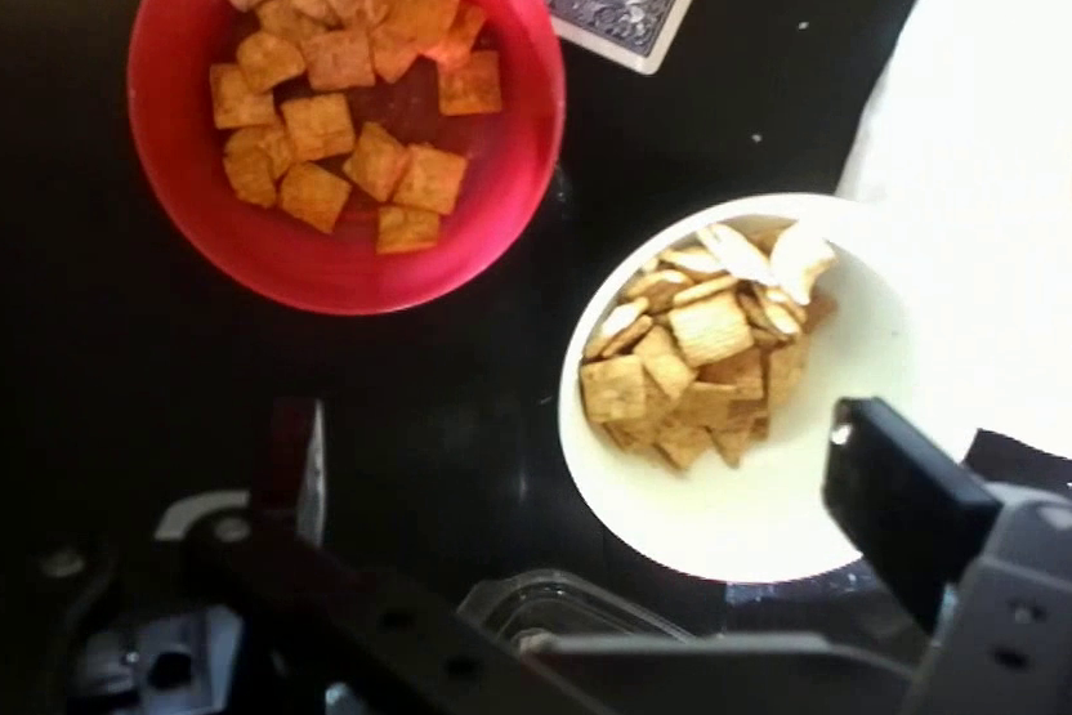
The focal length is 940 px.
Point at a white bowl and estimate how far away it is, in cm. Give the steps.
Position in the image: (732, 524)
Edges: (581, 494), (920, 304)
Apparent size = √((920 - 581)² + (494 - 304)²) = 389 px
Actual size ≈ 11.2 cm
Distance from the camera = focal length × actual size / apparent size = 940 × 11.2 / 389 = 27.1 cm
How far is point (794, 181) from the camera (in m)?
0.303
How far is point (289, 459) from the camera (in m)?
0.134
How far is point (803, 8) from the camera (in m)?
0.287
